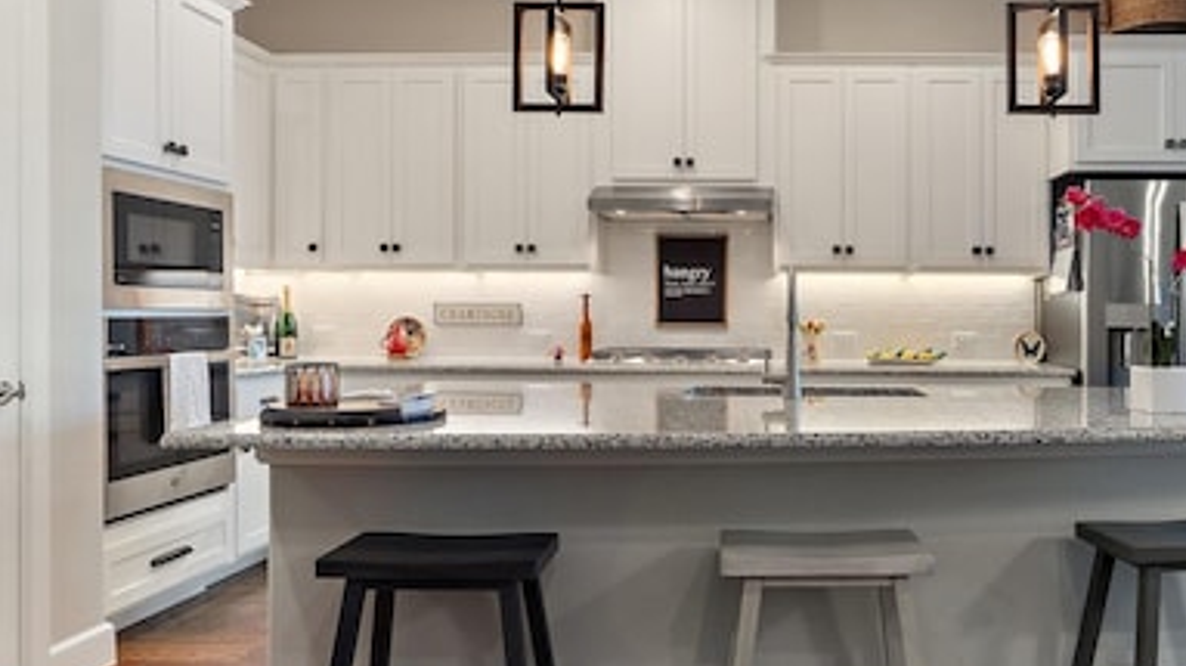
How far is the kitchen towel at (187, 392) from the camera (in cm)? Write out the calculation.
Endpoints: (185, 352), (189, 432)
True span ≈ 28.7 cm
Span in pixels = sqrt((189 - 185)^2 + (432 - 352)^2) = 80 px
Focal length ≈ 1060 px
Depth = focal length * true span / span in pixels = 1060 * 28.7 / 80 = 380.3 cm
